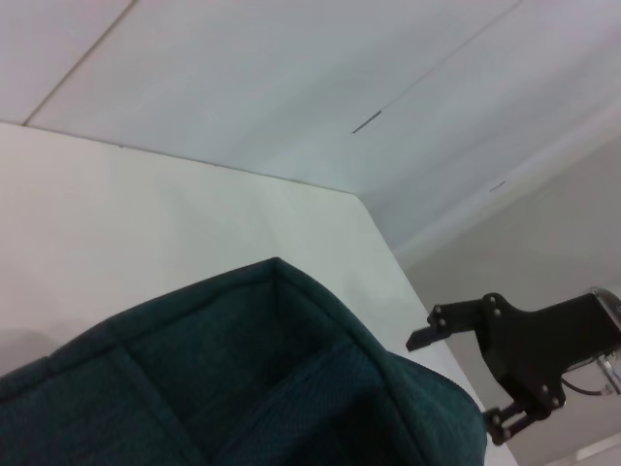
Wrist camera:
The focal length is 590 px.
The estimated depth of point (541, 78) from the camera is 82.6cm.
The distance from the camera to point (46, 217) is 40.8cm.
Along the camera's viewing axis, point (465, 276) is 159.2cm out.
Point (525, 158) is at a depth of 119.8cm.
